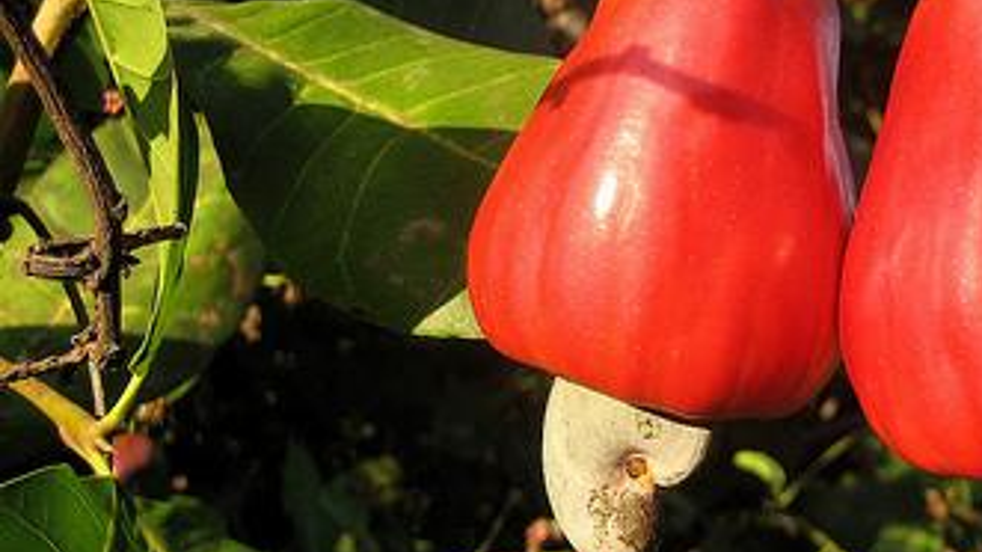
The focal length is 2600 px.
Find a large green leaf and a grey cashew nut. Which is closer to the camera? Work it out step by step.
Large green leaf: pixel (357, 143), depth ≈ 39.5 cm
Grey cashew nut: pixel (612, 470), depth ≈ 34.8 cm
Compare the depths: 34.8 < 39.5
Closer: grey cashew nut
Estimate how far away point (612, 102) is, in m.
0.340
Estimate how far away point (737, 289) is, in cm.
33.1
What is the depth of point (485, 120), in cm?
39.2
